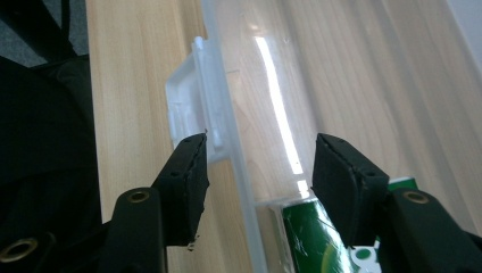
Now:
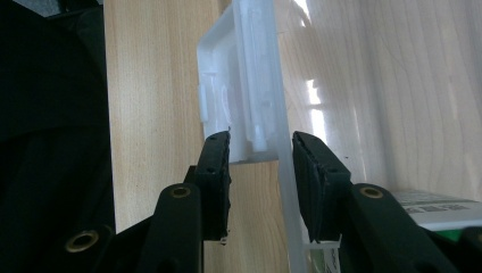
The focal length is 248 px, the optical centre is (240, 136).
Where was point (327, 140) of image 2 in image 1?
[280, 149]
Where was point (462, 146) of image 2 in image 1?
[381, 145]
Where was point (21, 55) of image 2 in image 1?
[14, 101]
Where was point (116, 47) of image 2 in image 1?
[102, 89]
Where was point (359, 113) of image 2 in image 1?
[303, 127]
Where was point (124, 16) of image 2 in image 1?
[108, 65]
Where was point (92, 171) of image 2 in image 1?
[77, 202]
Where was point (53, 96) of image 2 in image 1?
[43, 135]
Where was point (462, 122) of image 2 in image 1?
[378, 127]
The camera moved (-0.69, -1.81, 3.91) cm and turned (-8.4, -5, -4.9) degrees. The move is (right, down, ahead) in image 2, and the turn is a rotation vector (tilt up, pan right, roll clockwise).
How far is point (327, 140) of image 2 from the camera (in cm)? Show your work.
Match in image 1: (280, 149)
Lens distortion: small
With the camera's turn undone = (280, 149) rotated by (8.4, 5, 4.9) degrees = (303, 117)
Disparity in x = 303 - 327 = -24 px
Pixels from centre = 303 - 240 = 63 px
Depth = (focal length * move right - pixels from centre * move ahead) / disparity = (248 * (-0.69) - 63 * 3.91) / (-24) = (-171.12 - 246.33) / (-24) = -417.45 / (-24) = 17.4 cm
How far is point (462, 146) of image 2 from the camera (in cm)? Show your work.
Match in image 1: (381, 145)
Lens distortion: small
With the camera's turn undone = (381, 145) rotated by (8.4, 5, 4.9) degrees = (412, 122)
Disparity in x = 412 - 462 = -50 px
Pixels from centre = 412 - 240 = 172 px
Depth = (focal length * move right - pixels from centre * move ahead) / disparity = (248 * (-0.69) - 172 * 3.91) / (-50) = (-171.12 - 672.52) / (-50) = -843.64 / (-50) = 16.9 cm
